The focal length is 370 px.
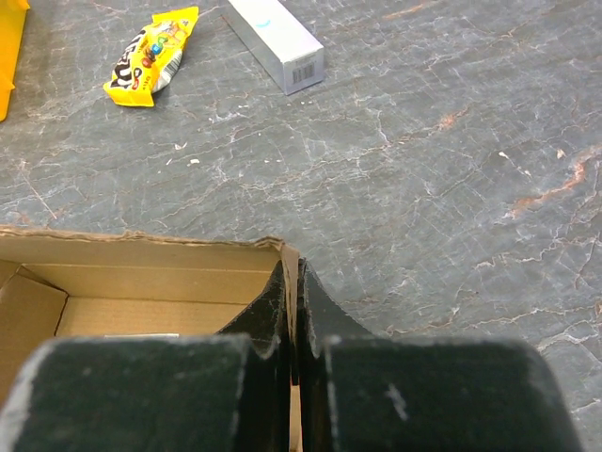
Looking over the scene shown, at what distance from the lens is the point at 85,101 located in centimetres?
37.2

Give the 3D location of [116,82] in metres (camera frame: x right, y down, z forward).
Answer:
(-0.180, -0.141, 0.357)

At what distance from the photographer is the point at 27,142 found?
34.7 cm

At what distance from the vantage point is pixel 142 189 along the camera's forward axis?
0.313 m

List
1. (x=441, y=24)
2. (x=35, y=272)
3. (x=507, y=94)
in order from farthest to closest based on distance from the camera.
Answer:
(x=441, y=24), (x=507, y=94), (x=35, y=272)

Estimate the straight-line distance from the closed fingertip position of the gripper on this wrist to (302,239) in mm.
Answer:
133

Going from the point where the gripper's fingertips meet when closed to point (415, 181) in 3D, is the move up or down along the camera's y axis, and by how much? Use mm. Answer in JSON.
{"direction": "up", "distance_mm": 55}

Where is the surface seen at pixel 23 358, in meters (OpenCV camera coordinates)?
(-0.169, 0.081, 0.223)

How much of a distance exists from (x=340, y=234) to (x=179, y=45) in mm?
266

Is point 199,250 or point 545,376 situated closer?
point 545,376

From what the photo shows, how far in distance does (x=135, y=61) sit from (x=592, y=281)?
0.420 metres

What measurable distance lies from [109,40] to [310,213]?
33.2 centimetres

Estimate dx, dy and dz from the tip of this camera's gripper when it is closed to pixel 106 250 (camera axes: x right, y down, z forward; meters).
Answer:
(-0.102, -0.005, 0.048)

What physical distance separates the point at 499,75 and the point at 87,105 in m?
0.413

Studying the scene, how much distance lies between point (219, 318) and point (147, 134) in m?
0.196

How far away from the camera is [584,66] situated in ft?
1.182

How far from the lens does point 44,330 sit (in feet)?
0.783

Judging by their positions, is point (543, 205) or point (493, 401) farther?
point (543, 205)

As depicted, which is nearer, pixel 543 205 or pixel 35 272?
pixel 35 272

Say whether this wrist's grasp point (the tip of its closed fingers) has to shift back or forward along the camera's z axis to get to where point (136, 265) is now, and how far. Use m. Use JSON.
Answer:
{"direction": "forward", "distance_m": 0.062}

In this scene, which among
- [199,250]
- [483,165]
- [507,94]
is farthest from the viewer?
[507,94]

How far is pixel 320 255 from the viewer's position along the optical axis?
0.274 metres

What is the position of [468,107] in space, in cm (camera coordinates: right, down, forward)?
(15.8, -11.1, 34.1)

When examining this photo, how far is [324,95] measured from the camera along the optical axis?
1.173 ft

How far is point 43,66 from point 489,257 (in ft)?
1.599

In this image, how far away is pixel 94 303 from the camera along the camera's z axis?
0.258 meters

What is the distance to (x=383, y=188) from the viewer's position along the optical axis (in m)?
0.301
